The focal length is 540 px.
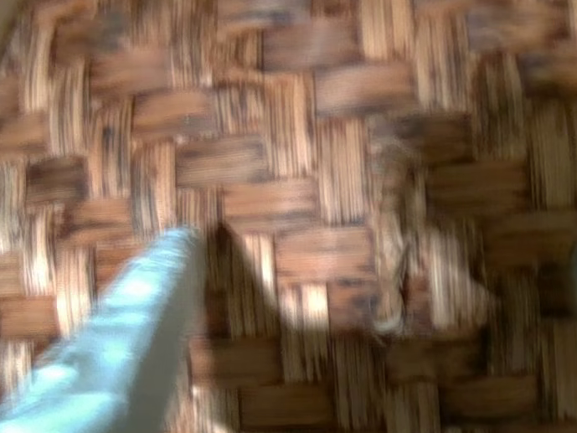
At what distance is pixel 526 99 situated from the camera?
0.14m

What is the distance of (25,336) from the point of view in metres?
0.16

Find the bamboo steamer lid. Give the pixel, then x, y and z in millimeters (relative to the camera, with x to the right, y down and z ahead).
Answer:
[388,197], at (27, -5, 141)

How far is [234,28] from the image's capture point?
15.3 cm

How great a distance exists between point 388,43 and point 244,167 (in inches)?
2.00

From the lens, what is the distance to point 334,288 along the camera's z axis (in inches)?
5.59

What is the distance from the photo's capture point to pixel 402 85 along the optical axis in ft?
0.47

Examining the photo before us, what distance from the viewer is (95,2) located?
165mm

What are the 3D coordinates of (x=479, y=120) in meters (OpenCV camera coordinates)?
(0.050, -0.025, 0.137)

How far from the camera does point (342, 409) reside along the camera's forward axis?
0.14 metres

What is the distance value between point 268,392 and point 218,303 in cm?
2.8

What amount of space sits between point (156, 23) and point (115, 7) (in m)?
0.01

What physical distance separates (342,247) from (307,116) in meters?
0.04

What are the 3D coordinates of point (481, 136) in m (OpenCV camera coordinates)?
(0.050, -0.021, 0.137)

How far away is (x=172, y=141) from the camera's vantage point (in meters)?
0.15
